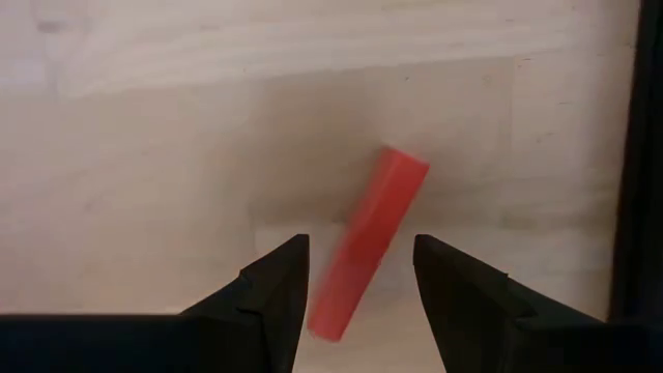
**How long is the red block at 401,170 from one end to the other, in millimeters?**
~78 mm

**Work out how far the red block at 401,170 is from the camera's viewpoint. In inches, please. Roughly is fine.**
~5 in

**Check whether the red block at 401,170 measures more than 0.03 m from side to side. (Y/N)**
N

